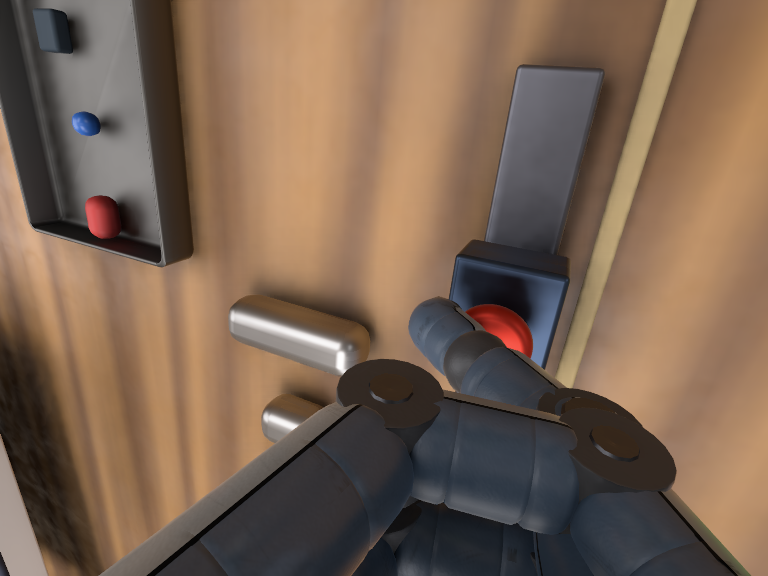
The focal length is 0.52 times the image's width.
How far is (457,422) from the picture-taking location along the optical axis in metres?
0.06

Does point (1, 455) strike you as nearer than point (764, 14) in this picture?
No

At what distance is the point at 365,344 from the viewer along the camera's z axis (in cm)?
20.3

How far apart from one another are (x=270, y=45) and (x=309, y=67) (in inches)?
0.87

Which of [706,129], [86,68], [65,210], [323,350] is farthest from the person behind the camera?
[65,210]

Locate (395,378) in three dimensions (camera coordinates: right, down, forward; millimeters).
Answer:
(2, 15, 69)

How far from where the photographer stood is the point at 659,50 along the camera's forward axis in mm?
131

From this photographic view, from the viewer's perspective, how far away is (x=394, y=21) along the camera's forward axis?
16.2cm

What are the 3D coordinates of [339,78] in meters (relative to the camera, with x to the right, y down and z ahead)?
(-0.019, -0.090, 0.178)

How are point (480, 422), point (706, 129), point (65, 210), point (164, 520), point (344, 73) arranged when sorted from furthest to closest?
1. point (164, 520)
2. point (65, 210)
3. point (344, 73)
4. point (706, 129)
5. point (480, 422)

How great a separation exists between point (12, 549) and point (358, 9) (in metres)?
0.49

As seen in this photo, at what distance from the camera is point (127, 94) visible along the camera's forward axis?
0.22 metres

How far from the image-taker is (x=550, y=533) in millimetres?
61

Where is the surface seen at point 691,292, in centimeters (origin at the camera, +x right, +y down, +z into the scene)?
(11.3, 0.2, 15.2)

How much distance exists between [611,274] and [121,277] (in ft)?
0.96

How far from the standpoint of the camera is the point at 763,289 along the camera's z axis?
0.14 m

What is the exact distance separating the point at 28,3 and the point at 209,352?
0.22m

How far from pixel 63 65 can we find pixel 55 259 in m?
0.14

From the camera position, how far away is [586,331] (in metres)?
0.17

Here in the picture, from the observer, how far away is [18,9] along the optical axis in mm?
235

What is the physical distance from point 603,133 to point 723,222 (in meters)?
0.05

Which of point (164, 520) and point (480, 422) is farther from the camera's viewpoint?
point (164, 520)
